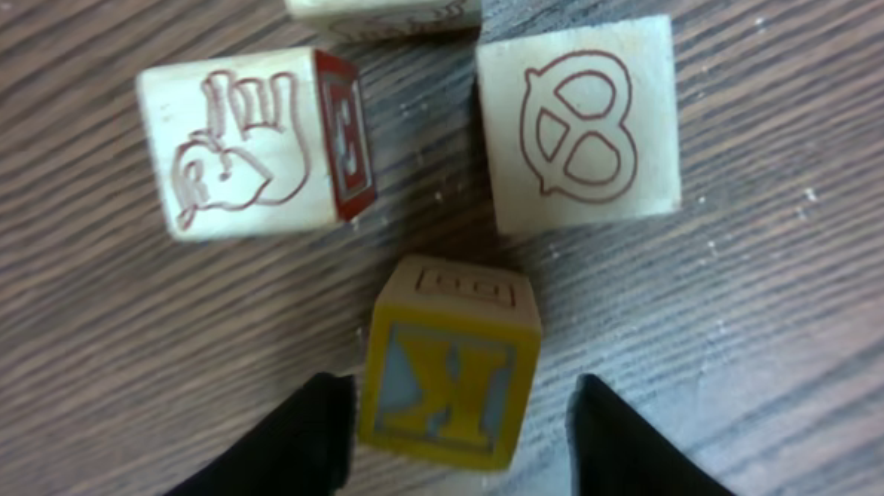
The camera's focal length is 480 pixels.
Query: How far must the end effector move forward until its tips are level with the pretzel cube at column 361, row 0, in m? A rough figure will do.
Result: 0.01
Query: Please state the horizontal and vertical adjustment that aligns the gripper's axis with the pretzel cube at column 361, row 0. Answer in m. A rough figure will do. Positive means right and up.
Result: -0.01, 0.07
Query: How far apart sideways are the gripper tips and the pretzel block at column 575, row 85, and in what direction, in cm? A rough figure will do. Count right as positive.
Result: 2
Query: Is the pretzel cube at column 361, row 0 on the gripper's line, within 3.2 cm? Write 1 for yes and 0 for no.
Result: 0
